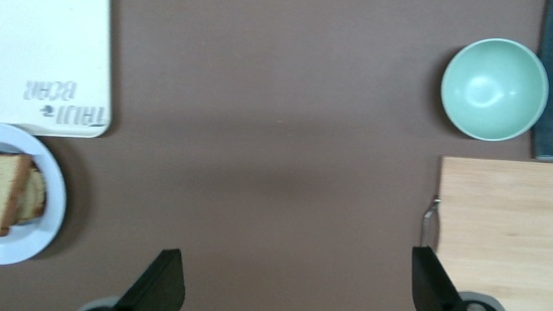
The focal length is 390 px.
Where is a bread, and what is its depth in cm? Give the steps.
Pixel: (14, 165)
Opposite edges: (16, 154), (16, 219)
Apparent size = 219 - 154 = 65 px
Actual size ≈ 9.9 cm
Distance = focal length × actual size / apparent size = 390 × 9.9 / 65 = 59.4 cm
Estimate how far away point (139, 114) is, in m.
0.60
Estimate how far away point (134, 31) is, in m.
0.59
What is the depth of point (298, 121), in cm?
57.8
